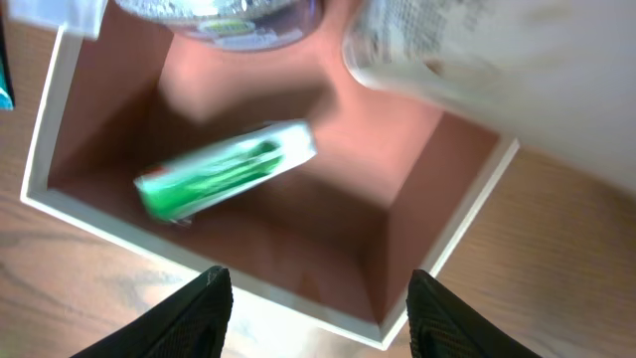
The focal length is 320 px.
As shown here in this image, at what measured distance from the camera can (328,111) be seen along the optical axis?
0.226 metres

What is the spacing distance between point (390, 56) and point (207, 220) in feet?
0.506

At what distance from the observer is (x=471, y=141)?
0.173 meters

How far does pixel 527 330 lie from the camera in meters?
0.275

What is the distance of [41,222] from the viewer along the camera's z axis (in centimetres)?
24.7

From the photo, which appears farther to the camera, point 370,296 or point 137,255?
point 137,255

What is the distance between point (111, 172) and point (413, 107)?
203 millimetres

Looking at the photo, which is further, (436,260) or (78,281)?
(78,281)

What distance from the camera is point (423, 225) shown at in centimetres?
18.4

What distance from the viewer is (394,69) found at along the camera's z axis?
102mm

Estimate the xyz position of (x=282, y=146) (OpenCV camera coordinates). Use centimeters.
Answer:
(-1.9, -1.8, 18.7)

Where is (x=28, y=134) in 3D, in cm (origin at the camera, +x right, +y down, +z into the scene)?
(-20.6, -3.1, 23.0)

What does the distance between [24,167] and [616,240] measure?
457 millimetres

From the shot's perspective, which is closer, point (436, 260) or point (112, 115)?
point (436, 260)

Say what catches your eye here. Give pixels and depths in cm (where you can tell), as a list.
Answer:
- white bottle [467,60]: 6.5 cm
- green-and-white carton [224,170]: 17.7 cm
- clear bottle [224,15]

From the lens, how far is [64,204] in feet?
0.504

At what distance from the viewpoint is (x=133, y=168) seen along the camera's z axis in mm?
219

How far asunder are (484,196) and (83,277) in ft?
0.979
